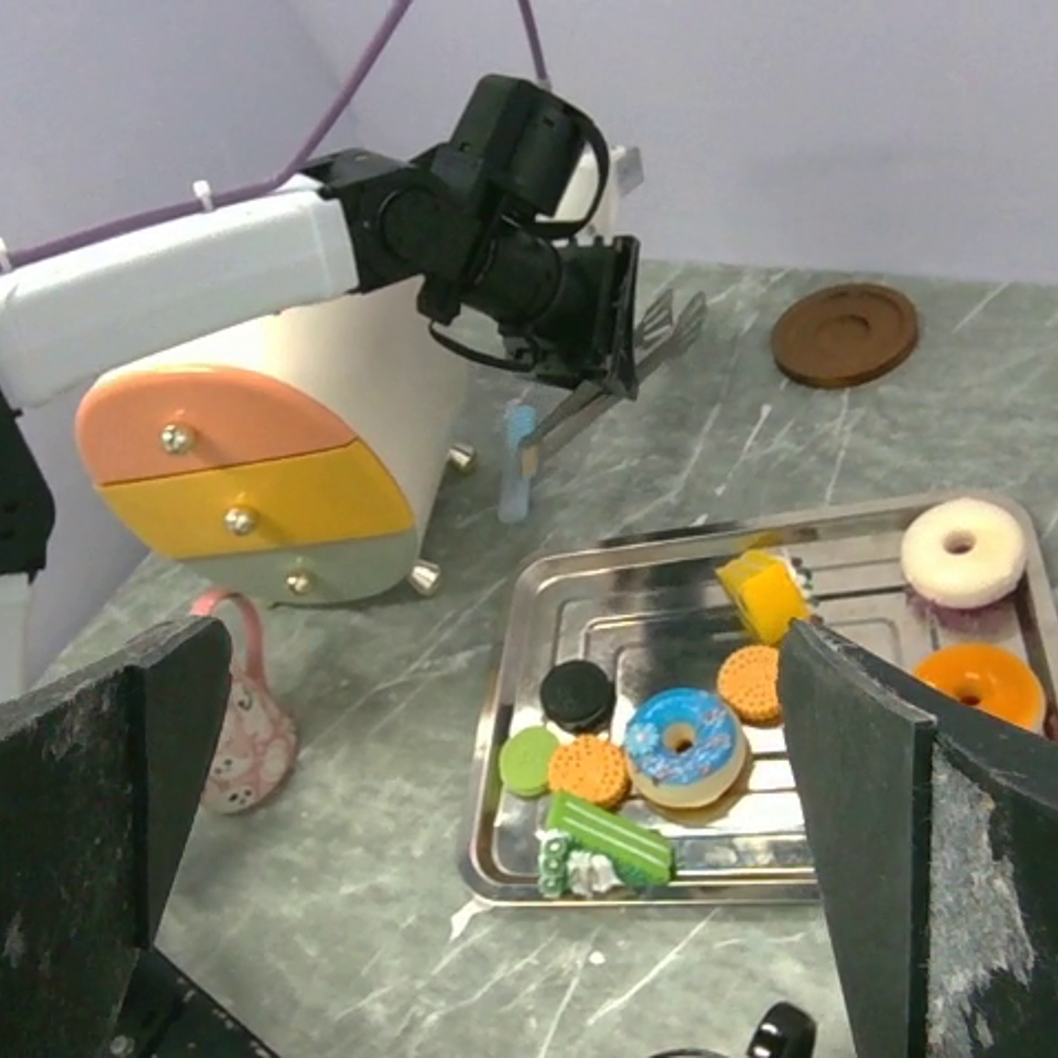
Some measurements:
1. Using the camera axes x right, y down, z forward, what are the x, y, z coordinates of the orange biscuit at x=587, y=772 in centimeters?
(2.9, 14.7, 56.7)
